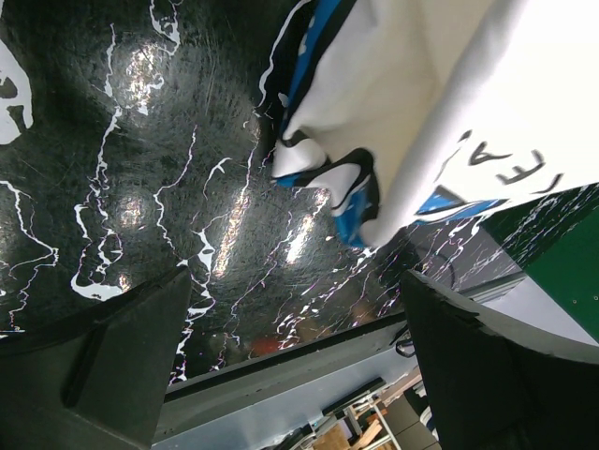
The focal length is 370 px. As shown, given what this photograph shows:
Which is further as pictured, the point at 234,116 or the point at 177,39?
the point at 234,116

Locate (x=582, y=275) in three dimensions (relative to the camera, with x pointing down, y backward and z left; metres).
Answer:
(0.088, -0.681, -0.532)

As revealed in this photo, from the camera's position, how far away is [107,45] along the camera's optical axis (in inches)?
4.73

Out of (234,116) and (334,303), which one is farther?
(334,303)

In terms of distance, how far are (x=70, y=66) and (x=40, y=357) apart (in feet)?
0.326

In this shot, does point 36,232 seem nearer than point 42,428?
No

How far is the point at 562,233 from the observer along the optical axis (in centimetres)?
67.3

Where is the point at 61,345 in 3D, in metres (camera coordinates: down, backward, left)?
(0.022, -0.069, 0.046)

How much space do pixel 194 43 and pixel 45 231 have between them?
0.106 meters

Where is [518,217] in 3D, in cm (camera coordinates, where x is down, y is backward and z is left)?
(-1.4, -47.4, -28.6)

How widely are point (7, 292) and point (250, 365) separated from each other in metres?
0.281

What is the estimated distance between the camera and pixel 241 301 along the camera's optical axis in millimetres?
293

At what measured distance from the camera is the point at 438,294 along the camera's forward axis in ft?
0.366

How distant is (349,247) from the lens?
312 mm

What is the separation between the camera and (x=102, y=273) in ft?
0.647

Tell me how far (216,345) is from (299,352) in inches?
6.29

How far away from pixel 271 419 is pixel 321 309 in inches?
16.06

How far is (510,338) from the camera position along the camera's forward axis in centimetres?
7.3

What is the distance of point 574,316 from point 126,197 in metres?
0.829

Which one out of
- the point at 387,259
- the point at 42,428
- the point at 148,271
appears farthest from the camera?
the point at 387,259

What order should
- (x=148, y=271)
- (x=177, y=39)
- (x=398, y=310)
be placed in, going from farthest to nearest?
1. (x=398, y=310)
2. (x=148, y=271)
3. (x=177, y=39)

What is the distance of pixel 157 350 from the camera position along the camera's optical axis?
0.117 metres

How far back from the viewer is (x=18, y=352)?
6.2 centimetres
